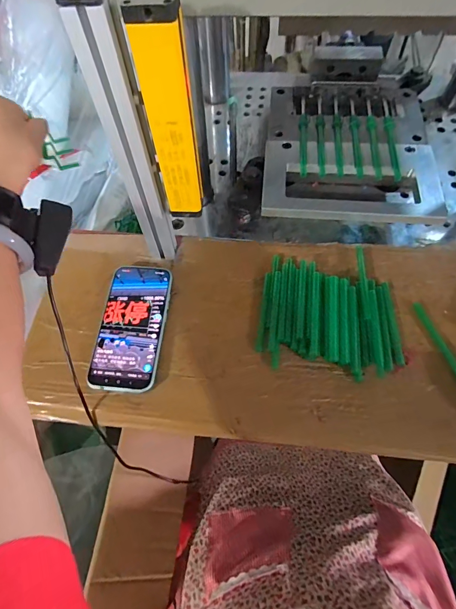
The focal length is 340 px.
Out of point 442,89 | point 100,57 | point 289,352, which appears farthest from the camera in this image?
point 442,89

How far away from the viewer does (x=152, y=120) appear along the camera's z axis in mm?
276

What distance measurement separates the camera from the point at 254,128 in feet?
1.902

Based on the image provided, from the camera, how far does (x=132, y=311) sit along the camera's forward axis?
411 millimetres

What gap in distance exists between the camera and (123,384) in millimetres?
375

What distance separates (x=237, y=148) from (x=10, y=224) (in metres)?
0.392

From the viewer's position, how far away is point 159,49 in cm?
23.2

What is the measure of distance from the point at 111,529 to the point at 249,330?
0.347 meters

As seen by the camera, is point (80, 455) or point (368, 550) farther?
point (80, 455)

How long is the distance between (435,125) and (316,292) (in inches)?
15.83

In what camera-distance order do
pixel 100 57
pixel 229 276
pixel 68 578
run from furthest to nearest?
pixel 229 276
pixel 100 57
pixel 68 578

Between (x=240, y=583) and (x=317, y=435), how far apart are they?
0.220 meters

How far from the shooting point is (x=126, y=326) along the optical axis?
1.320ft

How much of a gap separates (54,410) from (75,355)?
63 mm

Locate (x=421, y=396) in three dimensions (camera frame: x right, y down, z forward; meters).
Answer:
(0.207, 0.097, 0.377)

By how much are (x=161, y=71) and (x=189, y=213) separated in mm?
147

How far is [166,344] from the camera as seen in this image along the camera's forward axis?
1.326 feet

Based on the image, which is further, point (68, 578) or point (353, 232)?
point (353, 232)

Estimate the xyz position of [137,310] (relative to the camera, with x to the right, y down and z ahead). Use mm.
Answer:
(-112, 5, 412)

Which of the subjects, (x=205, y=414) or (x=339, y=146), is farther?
(x=339, y=146)

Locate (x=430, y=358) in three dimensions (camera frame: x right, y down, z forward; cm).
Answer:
(22.4, 5.8, 39.0)

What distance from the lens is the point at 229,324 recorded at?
1.369 ft

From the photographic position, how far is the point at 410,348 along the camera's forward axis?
40.0 centimetres
